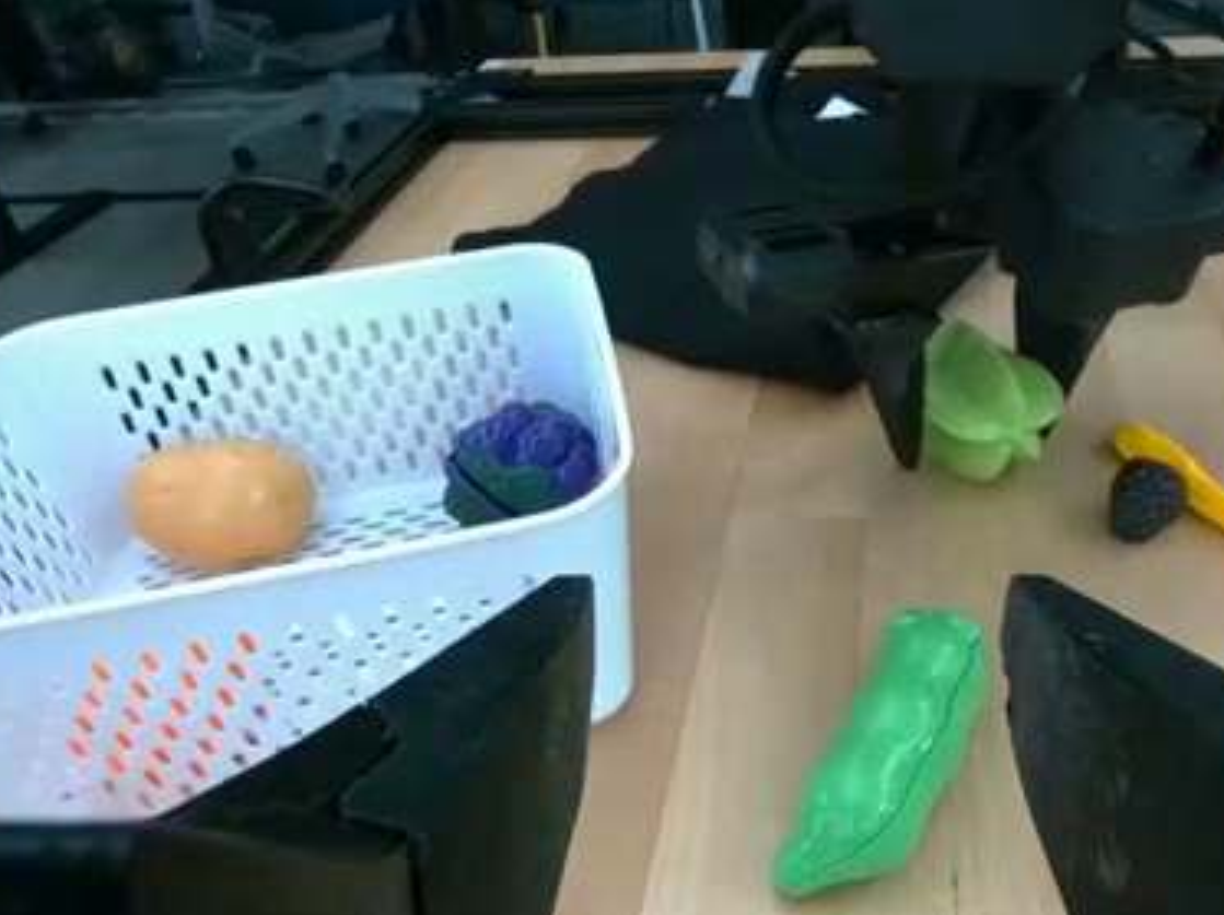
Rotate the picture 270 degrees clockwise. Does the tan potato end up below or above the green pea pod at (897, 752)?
below

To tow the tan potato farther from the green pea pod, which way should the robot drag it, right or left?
left

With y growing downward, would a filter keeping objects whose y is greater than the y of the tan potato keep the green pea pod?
yes

